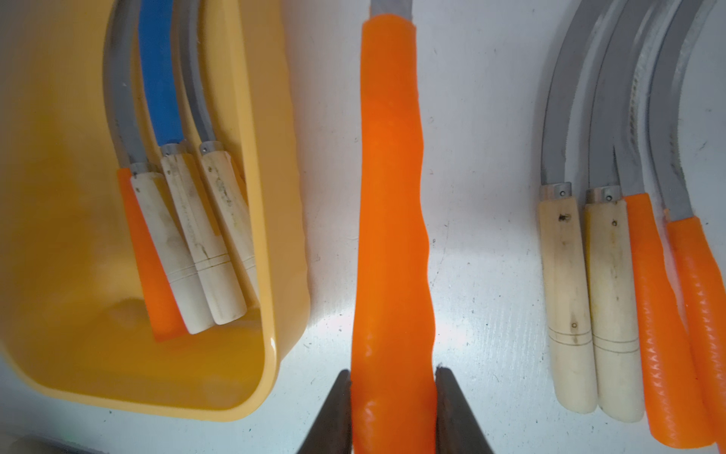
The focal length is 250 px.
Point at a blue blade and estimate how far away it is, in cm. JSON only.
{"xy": [155, 17], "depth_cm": 18.0}
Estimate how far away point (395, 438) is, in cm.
6.8
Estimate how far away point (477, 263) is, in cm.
16.9
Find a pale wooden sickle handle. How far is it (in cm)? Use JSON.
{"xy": [560, 237], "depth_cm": 14.3}
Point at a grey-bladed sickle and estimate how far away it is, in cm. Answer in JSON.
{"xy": [666, 139], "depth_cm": 13.8}
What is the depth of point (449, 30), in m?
0.152
